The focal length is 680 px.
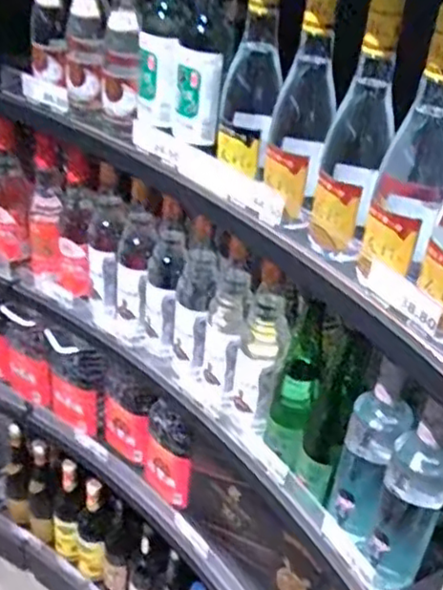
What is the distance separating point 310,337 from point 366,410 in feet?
0.43

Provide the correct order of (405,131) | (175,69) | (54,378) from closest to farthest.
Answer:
1. (405,131)
2. (175,69)
3. (54,378)

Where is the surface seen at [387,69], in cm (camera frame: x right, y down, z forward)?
(15.7, -21.4, 63.2)

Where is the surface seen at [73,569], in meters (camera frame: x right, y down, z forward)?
(-0.336, 0.623, 1.551)

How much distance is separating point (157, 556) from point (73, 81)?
3.012 feet

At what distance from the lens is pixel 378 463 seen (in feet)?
2.45

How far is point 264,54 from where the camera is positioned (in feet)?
2.46

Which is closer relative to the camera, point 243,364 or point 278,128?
point 278,128

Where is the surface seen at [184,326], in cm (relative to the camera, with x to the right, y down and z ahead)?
(-5.4, 4.6, 100.3)

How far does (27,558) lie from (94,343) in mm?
692

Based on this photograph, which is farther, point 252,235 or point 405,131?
point 252,235

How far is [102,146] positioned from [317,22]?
44.5cm

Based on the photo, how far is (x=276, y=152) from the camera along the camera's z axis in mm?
731

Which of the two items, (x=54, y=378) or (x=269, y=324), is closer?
(x=269, y=324)

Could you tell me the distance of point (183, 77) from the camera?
0.81 metres

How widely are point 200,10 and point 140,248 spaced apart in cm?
38.2

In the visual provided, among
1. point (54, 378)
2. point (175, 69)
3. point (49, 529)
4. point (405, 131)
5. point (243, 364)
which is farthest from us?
point (49, 529)

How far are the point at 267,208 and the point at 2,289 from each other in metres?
0.74

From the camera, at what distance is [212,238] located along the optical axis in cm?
93.2

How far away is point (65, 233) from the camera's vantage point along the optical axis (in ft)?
3.67

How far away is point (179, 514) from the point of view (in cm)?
122.5

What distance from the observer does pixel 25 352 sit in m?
1.37

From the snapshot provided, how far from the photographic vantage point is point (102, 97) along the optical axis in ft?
3.12
